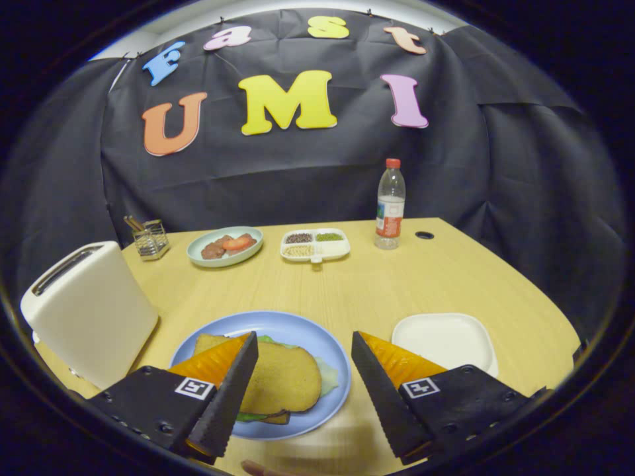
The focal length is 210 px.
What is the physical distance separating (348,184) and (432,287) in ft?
1.818

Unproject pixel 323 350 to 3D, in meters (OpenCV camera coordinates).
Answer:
(0.007, 0.149, 0.216)

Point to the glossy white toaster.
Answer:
(88,311)

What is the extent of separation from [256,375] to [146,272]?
466mm

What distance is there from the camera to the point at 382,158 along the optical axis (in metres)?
0.742

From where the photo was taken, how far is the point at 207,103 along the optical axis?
0.589m

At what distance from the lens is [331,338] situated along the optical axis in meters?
0.217

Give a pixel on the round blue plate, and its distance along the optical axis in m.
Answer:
(296, 325), 0.254 m

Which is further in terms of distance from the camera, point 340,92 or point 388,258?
point 340,92

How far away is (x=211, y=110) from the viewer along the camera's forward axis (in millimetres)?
608

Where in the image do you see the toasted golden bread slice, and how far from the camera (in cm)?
(283, 378), 15.1 cm

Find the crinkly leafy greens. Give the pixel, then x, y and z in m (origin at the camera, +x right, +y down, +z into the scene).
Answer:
(327,377), at (0.012, 0.164, 0.174)

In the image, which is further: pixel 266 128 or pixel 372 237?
pixel 266 128

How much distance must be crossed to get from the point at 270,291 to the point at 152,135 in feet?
2.932

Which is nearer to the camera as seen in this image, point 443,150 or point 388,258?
point 388,258

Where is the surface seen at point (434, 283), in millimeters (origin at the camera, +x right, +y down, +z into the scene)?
(223, 99, 354)

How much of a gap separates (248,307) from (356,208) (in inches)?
24.39

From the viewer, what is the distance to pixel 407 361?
9.2 centimetres

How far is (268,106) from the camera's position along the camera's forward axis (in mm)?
637

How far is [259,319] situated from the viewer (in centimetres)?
26.6

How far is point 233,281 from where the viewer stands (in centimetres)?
38.9
